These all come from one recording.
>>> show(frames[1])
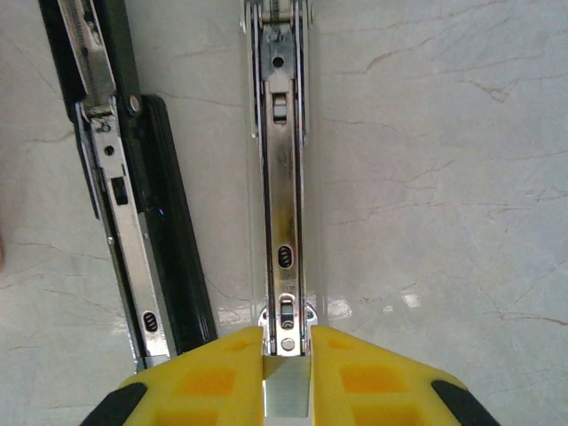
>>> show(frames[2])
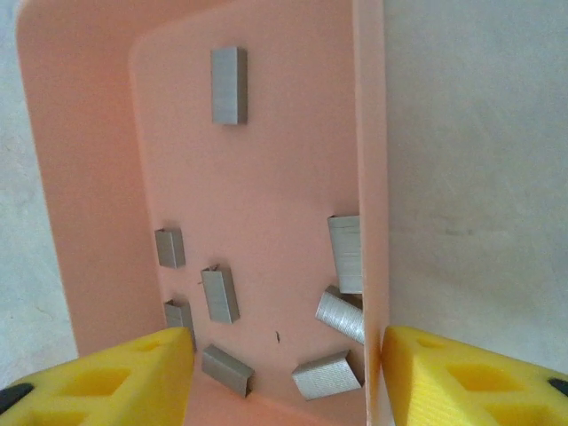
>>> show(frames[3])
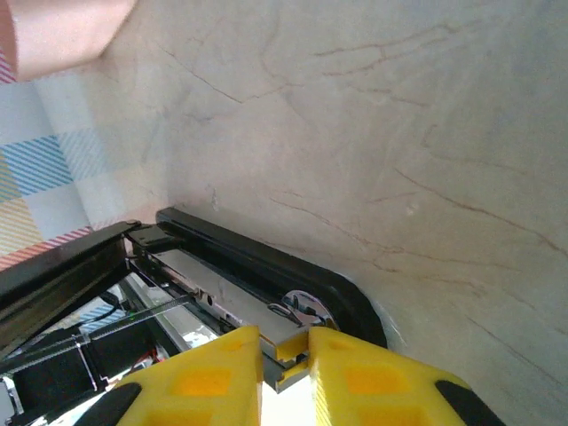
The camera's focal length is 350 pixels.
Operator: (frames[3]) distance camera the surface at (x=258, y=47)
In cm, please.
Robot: 9.2
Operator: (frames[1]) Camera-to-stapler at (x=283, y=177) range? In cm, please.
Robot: 10.1
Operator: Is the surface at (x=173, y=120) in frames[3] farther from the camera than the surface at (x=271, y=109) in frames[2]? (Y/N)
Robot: Y
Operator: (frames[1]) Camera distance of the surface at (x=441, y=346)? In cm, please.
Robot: 16.9
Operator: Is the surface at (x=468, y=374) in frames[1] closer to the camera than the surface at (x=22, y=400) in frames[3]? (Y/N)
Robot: Y
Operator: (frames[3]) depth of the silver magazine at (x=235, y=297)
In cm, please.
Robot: 11.8
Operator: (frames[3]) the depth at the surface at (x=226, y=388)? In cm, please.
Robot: 6.3
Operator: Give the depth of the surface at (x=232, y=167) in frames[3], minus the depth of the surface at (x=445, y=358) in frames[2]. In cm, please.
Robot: 5.5
